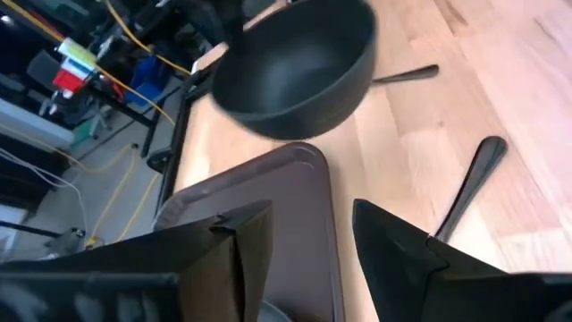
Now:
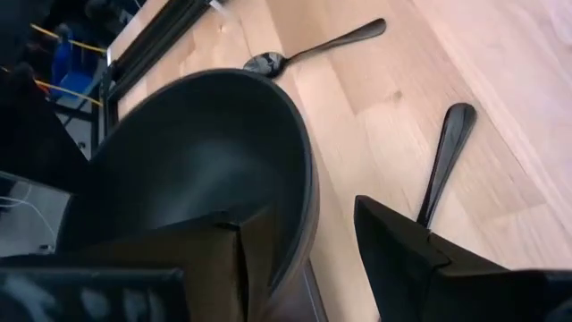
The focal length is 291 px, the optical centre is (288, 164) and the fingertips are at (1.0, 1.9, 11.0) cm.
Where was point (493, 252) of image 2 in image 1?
[507, 265]
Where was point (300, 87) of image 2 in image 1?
[356, 110]
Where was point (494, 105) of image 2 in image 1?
[524, 142]
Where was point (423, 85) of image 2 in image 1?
[463, 119]
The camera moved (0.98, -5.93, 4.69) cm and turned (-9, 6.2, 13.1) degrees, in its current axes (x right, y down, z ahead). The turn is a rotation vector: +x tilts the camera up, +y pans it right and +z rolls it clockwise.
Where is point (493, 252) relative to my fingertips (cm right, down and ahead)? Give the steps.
In image 1: (507, 265)
Lens distortion: small
With the camera's turn undone = (507, 265) rotated by (9, -6.2, -13.1) degrees = (467, 168)
Disparity in y = 168 − 252 = -84 px
Pixels from centre = 168 − 164 = 4 px
Depth = (focal length × move down − pixels from centre × move ahead) ÷ disparity = (291 × (-5.93) − 4 × 4.69) ÷ (-84) = (-1725.63 − 18.76) ÷ (-84) = -1744.39 ÷ (-84) = 20.8 cm
Right of the camera ≈ 14.9 cm
Down from the camera ≈ 6.4 cm
From the fingertips = (right, down, depth) − fingertips = (14.9, 6.4, 20.8) − (1.0, 1.9, 11.0) = (13.9, 4.5, 9.8) cm
Would the fingertips close on that exact spot? no
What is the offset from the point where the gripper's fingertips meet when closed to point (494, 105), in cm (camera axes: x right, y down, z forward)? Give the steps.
In image 1: (524, 142)
Lens distortion: small
With the camera's turn undone = (524, 142) rotated by (9, -6.2, -13.1) degrees = (468, 51)
Disparity in y = 51 − 105 = -54 px
Pixels from centre = 51 − 164 = -113 px
Depth = (focal length × move down − pixels from centre × move ahead) ÷ disparity = (291 × (-5.93) − (-113) × 4.69) ÷ (-54) = (-1725.63 − (-529.97)) ÷ (-54) = -1195.66 ÷ (-54) = 22.1 cm
Right of the camera ≈ 15.9 cm
Down from the camera ≈ -4.5 cm
From the fingertips = (right, down, depth) − fingertips = (15.9, -4.5, 22.1) − (1.0, 1.9, 11.0) = (14.9, -6.4, 11.1) cm
Would the fingertips close on that exact spot? no
